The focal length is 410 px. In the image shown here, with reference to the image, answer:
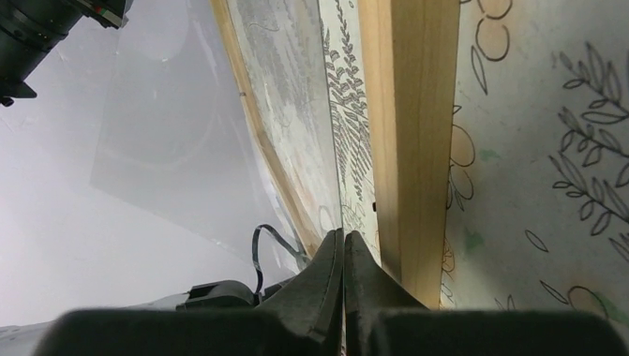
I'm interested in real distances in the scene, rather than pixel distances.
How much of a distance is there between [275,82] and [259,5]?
57 mm

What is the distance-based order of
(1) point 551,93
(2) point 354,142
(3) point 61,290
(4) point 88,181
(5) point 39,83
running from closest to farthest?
1. (1) point 551,93
2. (2) point 354,142
3. (5) point 39,83
4. (4) point 88,181
5. (3) point 61,290

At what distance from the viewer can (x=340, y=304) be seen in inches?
3.51

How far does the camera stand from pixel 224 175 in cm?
69.3

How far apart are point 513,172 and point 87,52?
2.033ft

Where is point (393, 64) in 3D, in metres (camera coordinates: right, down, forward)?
(0.016, -0.024, 0.084)

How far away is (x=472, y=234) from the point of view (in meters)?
0.102

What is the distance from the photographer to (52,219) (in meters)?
0.634

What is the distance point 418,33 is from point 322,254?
0.064 metres

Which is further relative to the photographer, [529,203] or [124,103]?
[124,103]

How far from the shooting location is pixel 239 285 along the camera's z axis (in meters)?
0.455

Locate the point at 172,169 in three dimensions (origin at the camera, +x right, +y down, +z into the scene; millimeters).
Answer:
(-224, -14, 660)

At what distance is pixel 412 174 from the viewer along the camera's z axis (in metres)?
0.101

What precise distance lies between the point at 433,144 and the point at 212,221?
0.656 m

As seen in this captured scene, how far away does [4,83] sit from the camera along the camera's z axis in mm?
400

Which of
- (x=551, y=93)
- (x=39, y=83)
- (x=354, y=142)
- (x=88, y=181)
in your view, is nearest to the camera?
(x=551, y=93)

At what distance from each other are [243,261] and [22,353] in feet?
1.331

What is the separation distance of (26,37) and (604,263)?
0.461 meters

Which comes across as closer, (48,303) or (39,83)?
(39,83)

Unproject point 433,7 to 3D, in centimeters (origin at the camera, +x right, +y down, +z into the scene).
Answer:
(2.3, -3.3, 7.9)

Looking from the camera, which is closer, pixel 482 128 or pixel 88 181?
pixel 482 128

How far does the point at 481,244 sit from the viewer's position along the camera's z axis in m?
0.099

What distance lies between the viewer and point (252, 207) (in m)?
0.731
